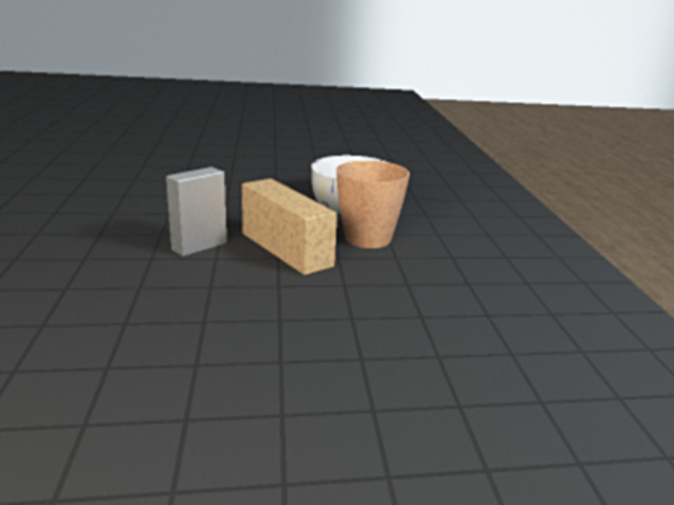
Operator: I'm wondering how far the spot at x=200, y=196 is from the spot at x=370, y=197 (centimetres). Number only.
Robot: 15.5
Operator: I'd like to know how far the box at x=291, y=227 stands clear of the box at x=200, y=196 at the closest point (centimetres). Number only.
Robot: 2.5
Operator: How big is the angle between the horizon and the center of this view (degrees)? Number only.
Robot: 25
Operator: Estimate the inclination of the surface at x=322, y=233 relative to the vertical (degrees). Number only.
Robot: 0
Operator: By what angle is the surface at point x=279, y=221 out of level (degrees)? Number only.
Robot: 90
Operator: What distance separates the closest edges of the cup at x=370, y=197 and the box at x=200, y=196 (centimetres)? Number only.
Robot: 10.5
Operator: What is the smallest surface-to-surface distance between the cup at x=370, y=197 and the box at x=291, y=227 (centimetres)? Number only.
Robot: 3.5
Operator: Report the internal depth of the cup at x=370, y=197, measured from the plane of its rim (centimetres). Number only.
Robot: 6.9
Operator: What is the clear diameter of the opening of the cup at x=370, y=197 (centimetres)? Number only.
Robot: 7.0
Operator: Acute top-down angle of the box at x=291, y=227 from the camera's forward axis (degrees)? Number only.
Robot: 38
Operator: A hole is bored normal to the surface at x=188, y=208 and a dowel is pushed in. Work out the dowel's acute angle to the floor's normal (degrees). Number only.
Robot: 90
